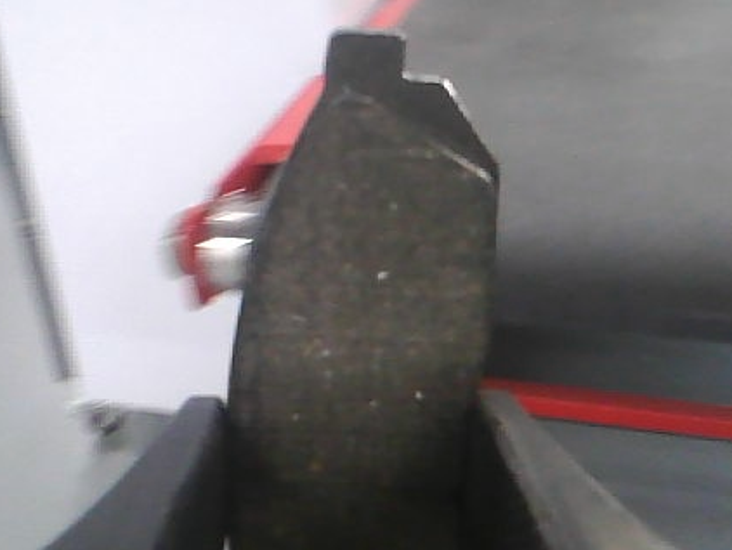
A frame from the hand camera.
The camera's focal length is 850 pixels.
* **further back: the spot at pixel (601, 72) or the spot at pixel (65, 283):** spot at pixel (65, 283)
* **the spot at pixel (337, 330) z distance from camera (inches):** 4
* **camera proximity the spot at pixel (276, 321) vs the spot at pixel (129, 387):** spot at pixel (276, 321)
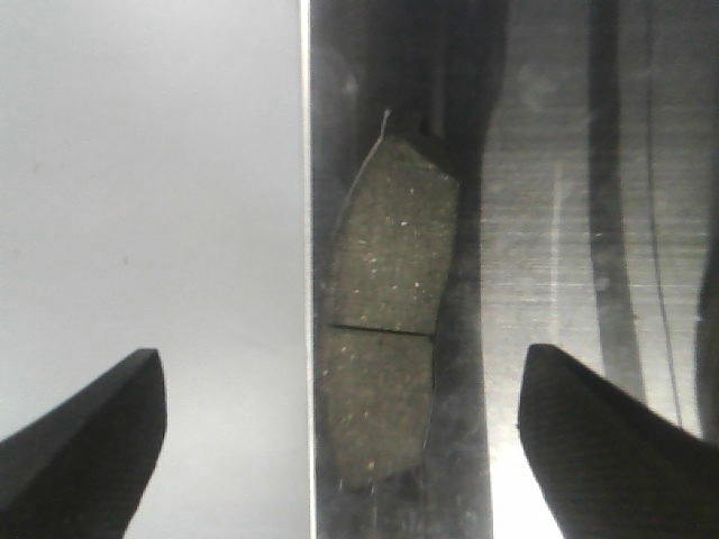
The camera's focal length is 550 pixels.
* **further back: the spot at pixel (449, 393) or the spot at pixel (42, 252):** spot at pixel (42, 252)
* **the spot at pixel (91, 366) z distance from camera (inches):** 41
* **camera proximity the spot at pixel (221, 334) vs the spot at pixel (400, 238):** spot at pixel (400, 238)
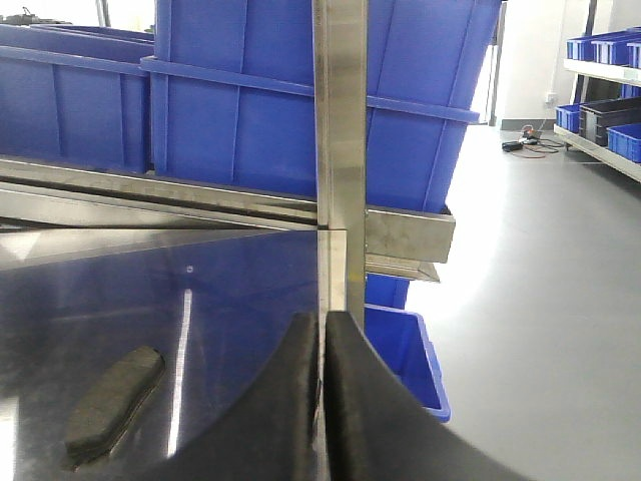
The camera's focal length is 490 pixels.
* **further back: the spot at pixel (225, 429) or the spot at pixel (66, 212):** spot at pixel (66, 212)
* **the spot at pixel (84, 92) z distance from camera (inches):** 29
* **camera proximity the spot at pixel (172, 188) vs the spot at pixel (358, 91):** spot at pixel (358, 91)
